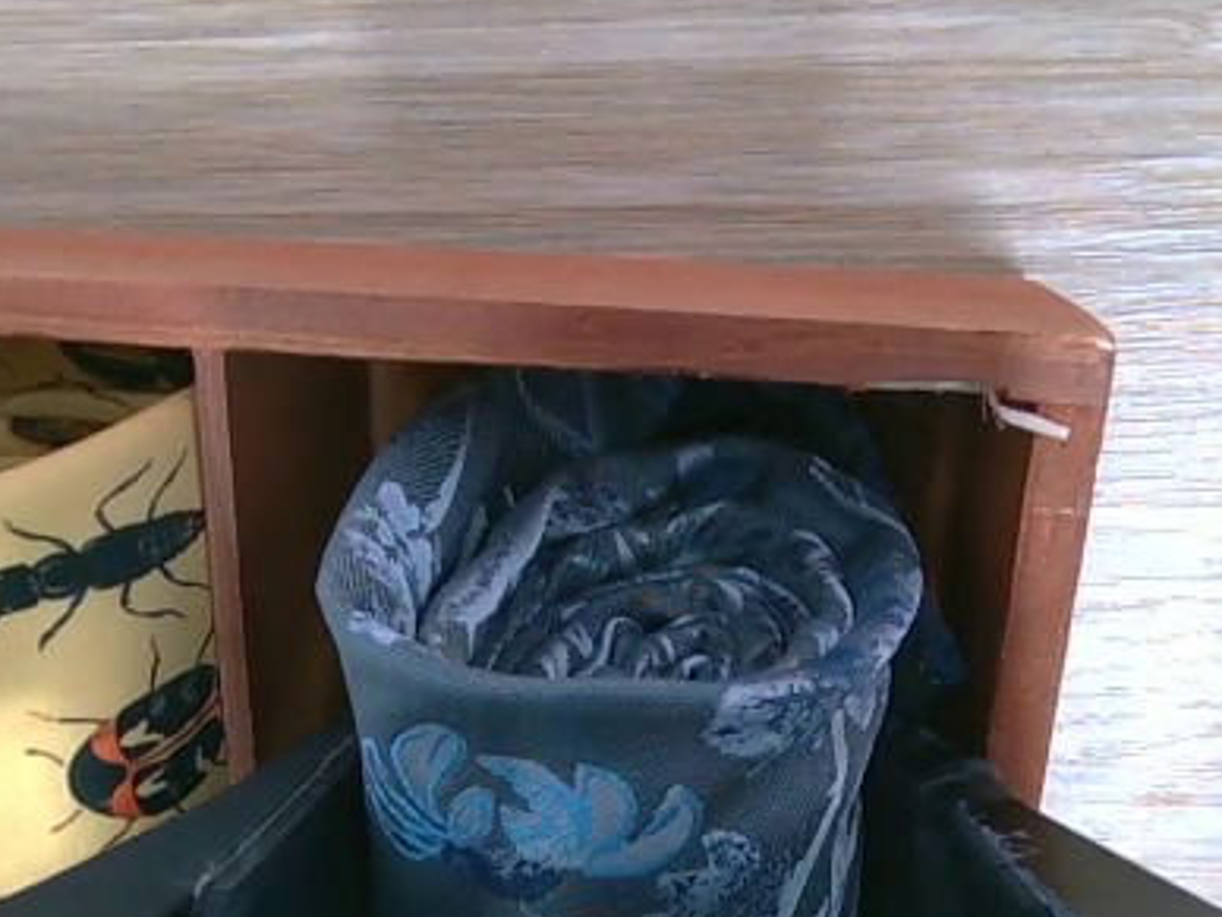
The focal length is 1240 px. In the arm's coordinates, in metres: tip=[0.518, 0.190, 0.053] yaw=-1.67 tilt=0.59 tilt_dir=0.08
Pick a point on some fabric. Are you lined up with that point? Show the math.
Fabric: at (618, 612)
Spot straight below the gripper: (624, 730)
Offset right in the image ≈ 0.003 m
Offset up in the image ≈ 0.022 m
Image right, in the arm's axes = (cos(yaw), sin(yaw)) = (cos(-1.67), sin(-1.67)) = (-0.099, -0.995)
Image up, in the arm's axes = (-sin(yaw), cos(yaw)) = (0.995, -0.099)
Move = offset right * image right + offset up * image up = 0.003 * (-0.099, -0.995) + 0.022 * (0.995, -0.099) = (0.022, -0.005) m
Target = tip + move = (0.518, 0.190) + (0.022, -0.005) = (0.540, 0.185) m
Length of the move = sqrt(0.022^2 + (-0.005)^2) = 0.023 m
Lined up (within 0.02 m)? 0.023 >= 0.02, so no
